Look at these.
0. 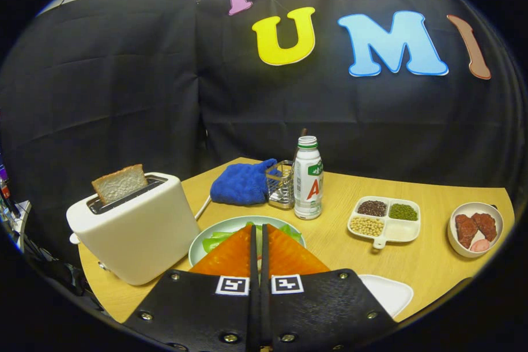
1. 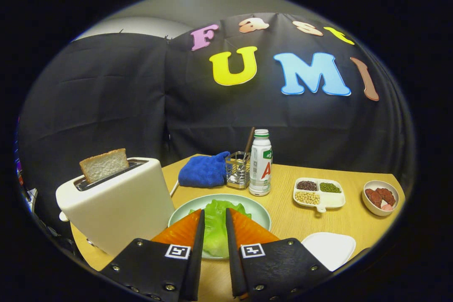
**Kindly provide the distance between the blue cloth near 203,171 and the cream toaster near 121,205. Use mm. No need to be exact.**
318 mm

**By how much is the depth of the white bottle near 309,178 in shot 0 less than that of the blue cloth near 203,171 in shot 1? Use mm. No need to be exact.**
87 mm

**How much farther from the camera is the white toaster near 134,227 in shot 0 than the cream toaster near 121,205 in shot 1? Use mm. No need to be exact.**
50 mm

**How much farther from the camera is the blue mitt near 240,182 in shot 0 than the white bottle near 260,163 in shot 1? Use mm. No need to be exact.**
160 mm

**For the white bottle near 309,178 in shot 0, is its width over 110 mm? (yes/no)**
No

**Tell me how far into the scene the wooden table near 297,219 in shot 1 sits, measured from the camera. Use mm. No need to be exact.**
242 mm

